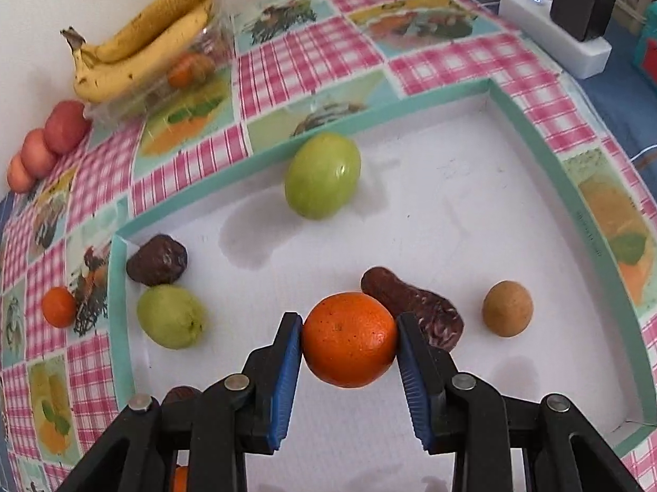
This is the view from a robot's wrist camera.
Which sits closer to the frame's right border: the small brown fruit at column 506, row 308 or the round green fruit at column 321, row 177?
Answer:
The small brown fruit
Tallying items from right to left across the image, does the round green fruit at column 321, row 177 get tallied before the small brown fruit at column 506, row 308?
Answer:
No
